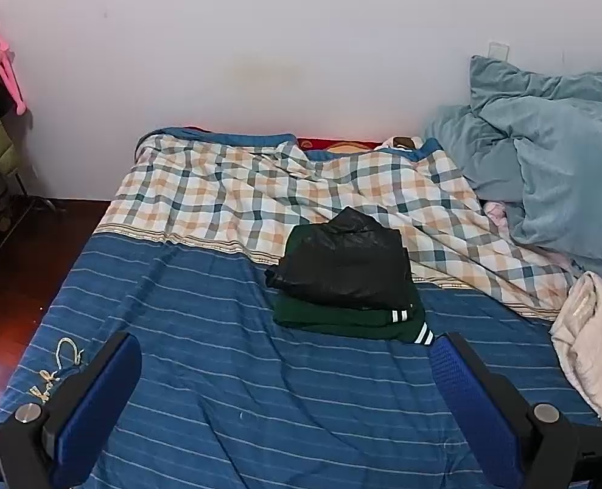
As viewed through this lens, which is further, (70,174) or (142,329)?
(70,174)

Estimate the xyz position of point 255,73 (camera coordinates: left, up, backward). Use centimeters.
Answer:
(14.7, 56.6, -115.2)

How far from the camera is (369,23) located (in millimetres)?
991

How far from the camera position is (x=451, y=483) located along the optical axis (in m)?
0.535

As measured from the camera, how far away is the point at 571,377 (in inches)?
25.08

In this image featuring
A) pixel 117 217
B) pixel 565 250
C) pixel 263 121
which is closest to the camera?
pixel 565 250

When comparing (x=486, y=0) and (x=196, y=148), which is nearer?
(x=486, y=0)

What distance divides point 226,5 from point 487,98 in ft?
2.867

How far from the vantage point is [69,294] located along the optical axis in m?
0.806

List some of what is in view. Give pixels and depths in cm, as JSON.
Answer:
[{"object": "blue striped bedspread", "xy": [221, 398], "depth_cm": 67.2}, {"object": "folded black jacket", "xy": [346, 261], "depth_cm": 81.3}]

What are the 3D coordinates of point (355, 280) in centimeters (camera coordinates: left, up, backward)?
(-11.3, -7.5, -78.1)

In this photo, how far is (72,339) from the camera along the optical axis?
723 millimetres

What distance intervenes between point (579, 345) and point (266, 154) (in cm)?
105.1

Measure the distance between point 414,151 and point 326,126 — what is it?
328mm

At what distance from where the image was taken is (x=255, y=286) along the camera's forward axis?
865mm

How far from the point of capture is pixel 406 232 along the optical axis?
0.922m

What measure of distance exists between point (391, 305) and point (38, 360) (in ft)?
2.604

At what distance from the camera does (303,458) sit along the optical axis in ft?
1.922
